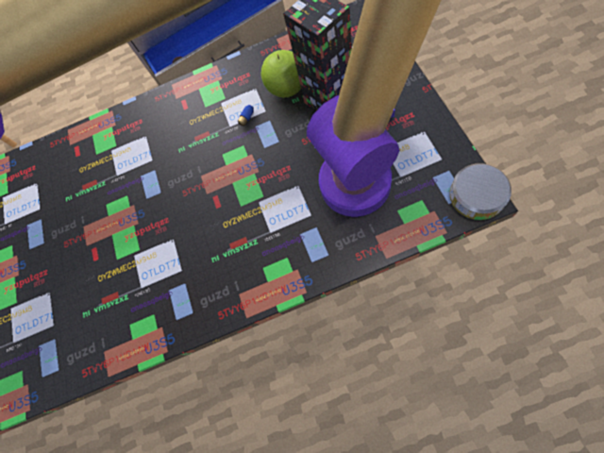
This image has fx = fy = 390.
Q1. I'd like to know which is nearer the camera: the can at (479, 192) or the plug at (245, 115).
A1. can

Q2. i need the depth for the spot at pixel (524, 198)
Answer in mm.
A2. 1341

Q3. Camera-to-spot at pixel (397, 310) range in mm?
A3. 1280

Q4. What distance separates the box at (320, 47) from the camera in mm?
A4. 557

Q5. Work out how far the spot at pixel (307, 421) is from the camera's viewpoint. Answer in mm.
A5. 1207

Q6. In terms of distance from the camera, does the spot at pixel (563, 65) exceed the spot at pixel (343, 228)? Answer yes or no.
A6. Yes.

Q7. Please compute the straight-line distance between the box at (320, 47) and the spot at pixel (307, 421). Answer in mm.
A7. 1082

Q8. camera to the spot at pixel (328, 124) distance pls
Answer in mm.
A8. 517

